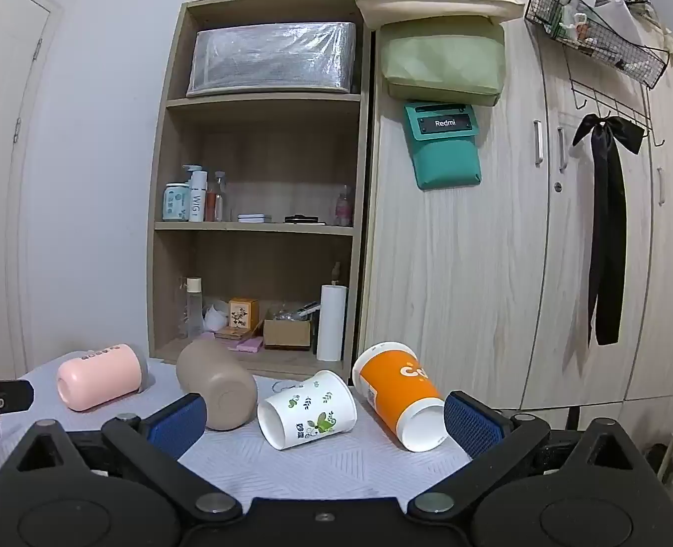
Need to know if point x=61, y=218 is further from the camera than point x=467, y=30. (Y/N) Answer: Y
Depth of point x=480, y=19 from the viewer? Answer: 56.7cm
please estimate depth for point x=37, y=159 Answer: 110.2cm
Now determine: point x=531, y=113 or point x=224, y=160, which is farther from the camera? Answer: point x=224, y=160
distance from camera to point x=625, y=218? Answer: 57.1cm
